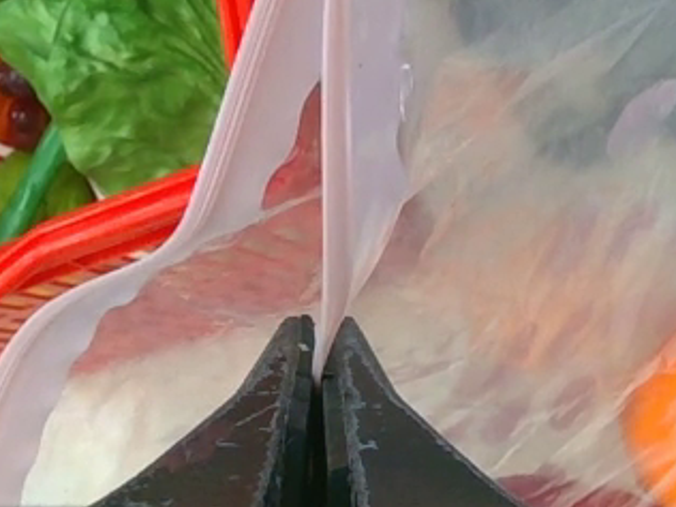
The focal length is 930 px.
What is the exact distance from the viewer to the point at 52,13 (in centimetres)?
33.3

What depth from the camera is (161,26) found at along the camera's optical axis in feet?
1.12

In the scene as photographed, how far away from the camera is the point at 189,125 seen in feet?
1.17

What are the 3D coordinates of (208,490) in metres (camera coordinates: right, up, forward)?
(-0.011, -0.021, 0.082)

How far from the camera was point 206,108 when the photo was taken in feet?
1.17

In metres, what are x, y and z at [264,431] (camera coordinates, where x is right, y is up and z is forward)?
(-0.008, -0.018, 0.098)

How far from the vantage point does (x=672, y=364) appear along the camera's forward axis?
32.1 centimetres

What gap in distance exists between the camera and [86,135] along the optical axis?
13.47 inches

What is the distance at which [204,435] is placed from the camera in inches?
3.78

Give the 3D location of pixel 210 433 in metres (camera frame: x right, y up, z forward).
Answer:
(-0.013, -0.018, 0.097)

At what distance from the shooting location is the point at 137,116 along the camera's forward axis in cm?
34.7

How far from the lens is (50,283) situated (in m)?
0.30
